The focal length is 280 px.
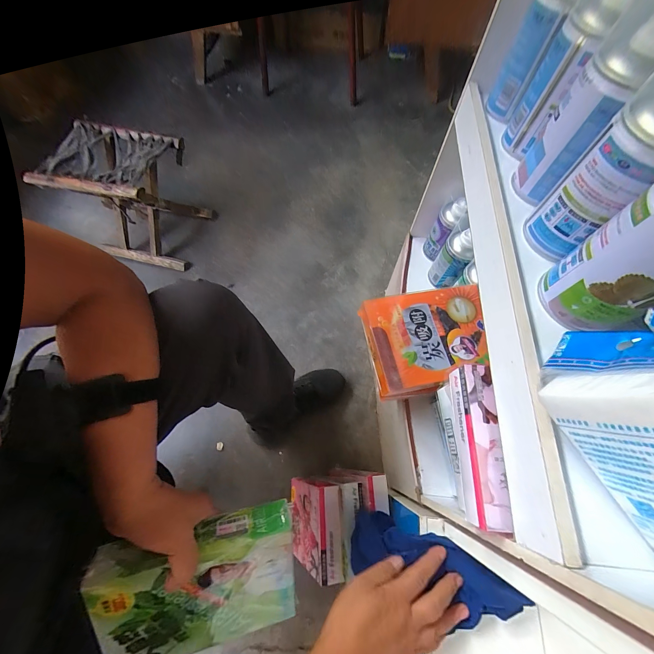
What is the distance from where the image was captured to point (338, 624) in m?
0.264

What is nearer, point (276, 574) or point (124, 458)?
point (124, 458)

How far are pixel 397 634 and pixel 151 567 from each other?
238 mm

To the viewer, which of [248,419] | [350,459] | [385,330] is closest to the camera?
[385,330]

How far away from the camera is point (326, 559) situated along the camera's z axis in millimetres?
433

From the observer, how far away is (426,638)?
0.281 metres

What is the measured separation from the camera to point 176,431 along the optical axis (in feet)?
2.217

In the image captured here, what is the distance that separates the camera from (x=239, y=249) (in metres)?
0.919

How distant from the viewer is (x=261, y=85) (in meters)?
1.192

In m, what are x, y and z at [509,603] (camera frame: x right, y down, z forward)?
(0.186, 0.280, 0.286)

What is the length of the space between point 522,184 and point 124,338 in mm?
417

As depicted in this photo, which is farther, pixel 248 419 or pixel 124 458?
pixel 248 419

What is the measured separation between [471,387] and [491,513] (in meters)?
0.097

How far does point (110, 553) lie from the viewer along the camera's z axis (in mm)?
259

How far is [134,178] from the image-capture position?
27.12 inches

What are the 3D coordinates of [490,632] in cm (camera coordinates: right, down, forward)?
(18.3, 34.1, 31.5)

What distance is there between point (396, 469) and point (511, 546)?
0.351 meters

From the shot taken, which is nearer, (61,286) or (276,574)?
(61,286)

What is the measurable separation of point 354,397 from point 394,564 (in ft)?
1.283

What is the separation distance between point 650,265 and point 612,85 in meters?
0.148

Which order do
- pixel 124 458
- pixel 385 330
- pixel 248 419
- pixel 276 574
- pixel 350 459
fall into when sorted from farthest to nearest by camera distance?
pixel 350 459
pixel 248 419
pixel 385 330
pixel 276 574
pixel 124 458

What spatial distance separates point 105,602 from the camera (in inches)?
9.58

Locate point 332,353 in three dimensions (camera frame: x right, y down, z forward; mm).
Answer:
(14, 69, 745)
